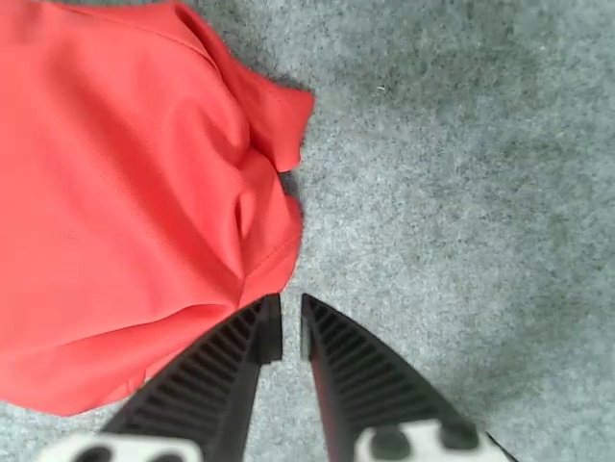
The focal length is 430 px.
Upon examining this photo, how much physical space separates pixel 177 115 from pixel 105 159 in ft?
0.098

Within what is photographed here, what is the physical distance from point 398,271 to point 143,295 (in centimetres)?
12.7

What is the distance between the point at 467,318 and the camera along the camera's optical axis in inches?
9.25

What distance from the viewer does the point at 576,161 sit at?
8.27 inches

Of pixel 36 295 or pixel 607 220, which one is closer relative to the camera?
pixel 36 295

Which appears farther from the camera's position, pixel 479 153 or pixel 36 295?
pixel 479 153

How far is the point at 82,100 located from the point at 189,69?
0.124 feet

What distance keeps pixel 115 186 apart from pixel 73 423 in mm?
187

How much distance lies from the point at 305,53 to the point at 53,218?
0.126m

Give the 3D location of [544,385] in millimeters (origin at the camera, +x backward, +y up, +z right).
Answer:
(-245, -86, 134)

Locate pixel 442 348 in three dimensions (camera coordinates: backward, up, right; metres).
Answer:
(-0.240, -0.064, 0.075)

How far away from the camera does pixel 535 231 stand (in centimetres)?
22.1

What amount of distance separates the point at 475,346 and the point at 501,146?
10.8 centimetres

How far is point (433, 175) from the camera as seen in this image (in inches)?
8.41

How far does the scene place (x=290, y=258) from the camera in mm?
211

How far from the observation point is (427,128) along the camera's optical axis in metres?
0.207

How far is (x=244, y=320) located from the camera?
0.115 metres

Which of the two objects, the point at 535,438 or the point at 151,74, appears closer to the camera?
the point at 151,74

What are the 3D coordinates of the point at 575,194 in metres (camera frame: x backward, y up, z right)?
(-0.215, 0.018, 0.133)

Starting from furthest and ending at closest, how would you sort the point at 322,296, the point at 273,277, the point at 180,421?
the point at 322,296 > the point at 273,277 > the point at 180,421

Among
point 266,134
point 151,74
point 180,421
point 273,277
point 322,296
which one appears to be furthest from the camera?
point 322,296

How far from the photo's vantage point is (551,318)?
0.234 metres

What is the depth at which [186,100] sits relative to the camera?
0.523 feet
